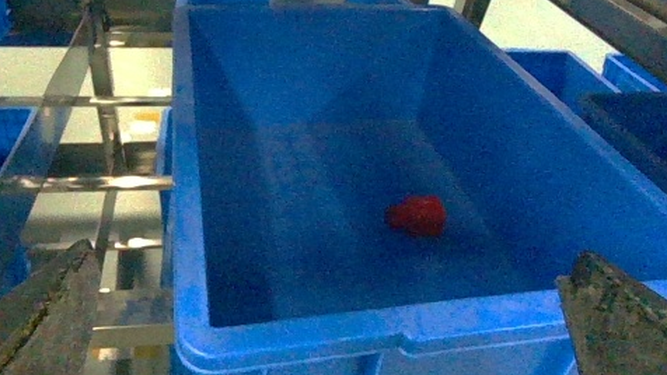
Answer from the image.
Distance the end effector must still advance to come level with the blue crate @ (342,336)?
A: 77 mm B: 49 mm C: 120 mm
C
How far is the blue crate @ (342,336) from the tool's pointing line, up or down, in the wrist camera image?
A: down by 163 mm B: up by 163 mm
A
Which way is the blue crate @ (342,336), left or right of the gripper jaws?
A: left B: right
B
